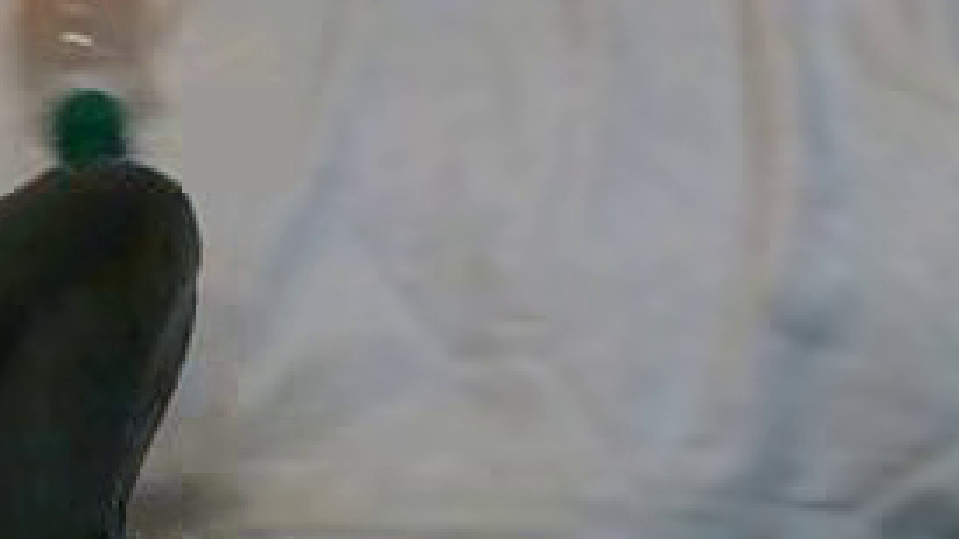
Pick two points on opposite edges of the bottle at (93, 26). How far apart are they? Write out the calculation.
Real span ~ 4.8 cm
Opposite edges: (22, 33), (144, 21)
Apparent span = sqrt((144 - 22)**2 + (33 - 21)**2) = 123 px
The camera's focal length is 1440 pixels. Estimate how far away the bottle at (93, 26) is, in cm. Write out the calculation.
Depth = focal length * real span / apparent span = 1440 * 4.8 / 123 = 56.2 cm
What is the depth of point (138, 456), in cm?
9.4
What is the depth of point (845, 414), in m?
0.44
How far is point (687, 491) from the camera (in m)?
0.42
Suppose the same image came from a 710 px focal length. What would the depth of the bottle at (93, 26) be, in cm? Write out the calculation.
Depth = focal length * real span / apparent span = 710 * 4.8 / 123 = 27.7 cm
